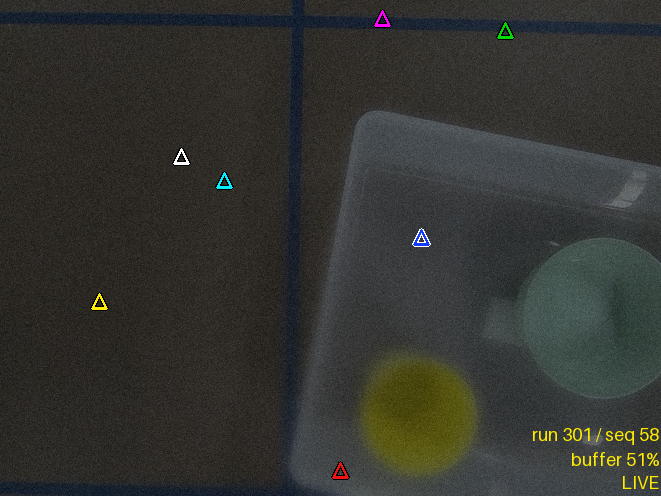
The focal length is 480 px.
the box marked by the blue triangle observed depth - 40.3 centimeters
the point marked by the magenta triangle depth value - 40.5 centimeters
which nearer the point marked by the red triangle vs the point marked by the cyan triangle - The point marked by the red triangle
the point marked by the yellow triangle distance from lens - 40.0 centimeters
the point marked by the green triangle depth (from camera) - 40.6 centimeters
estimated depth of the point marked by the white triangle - 40.3 centimeters
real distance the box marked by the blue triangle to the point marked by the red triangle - 19.1 centimeters
